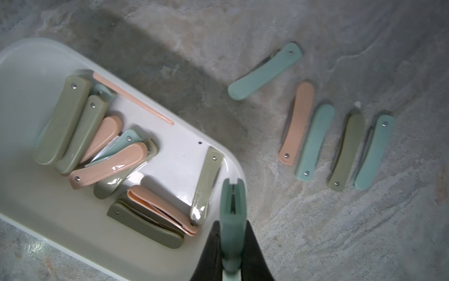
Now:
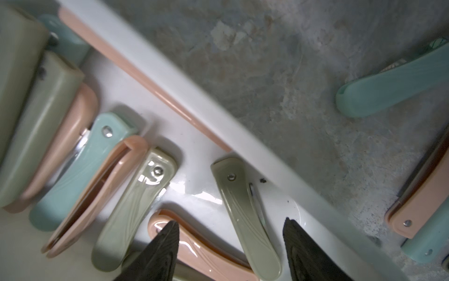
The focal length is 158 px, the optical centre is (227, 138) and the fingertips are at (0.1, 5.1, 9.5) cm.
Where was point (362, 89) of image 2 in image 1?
[237, 85]
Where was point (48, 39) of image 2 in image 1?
[96, 92]
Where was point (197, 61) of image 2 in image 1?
[155, 85]
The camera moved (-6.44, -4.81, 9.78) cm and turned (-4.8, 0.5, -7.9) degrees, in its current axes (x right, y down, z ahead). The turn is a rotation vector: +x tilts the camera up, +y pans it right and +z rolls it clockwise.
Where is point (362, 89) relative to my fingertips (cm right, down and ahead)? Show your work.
Match in image 1: (237, 85)
Lens distortion: small
Corrected for the turn = (237, 85) rotated by (4.8, -0.5, 7.9) degrees = (244, 72)
Disparity in x = 244 − 362 = -118 px
Pixels from centre = 244 − 227 = 17 px
Depth = (focal length × move right − pixels from centre × move ahead) / disparity = (158 × (-6.44) − 17 × 9.78) / (-118) = (-1017.52 − 166.26) / (-118) = -1183.78 / (-118) = 10.0 cm
Right of the camera = (x − centre x) × depth / focal length = (362 − 227) × 10.0 / 158 = 8.5 cm
Down from the camera = (y − centre y) × depth / focal length = (89 − 138) × 10.0 / 158 = -3.1 cm
Offset = (right, down, depth) − fingertips = (8.5, -3.1, 10.0) − (0.1, 5.1, 9.5) = (8.4, -8.2, 0.5) cm
If I closed now, would that point be between the fingertips? no
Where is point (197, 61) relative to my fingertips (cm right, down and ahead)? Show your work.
Match in image 1: (155, 85)
Lens distortion: small
Corrected for the turn = (155, 85) rotated by (4.8, -0.5, 7.9) degrees = (160, 60)
Disparity in x = 160 − 197 = -37 px
Pixels from centre = 160 − 227 = -67 px
Depth = (focal length × move right − pixels from centre × move ahead) / disparity = (158 × (-6.44) − (-67) × 9.78) / (-37) = (-1017.52 − (-655.26)) / (-37) = -362.26 / (-37) = 9.8 cm
Right of the camera ≈ -1.9 cm
Down from the camera ≈ -4.5 cm
Offset = (right, down, depth) − fingertips = (-1.9, -4.5, 9.8) − (0.1, 5.1, 9.5) = (-2.0, -9.6, 0.3) cm
If I closed now, would that point be between the fingertips? no
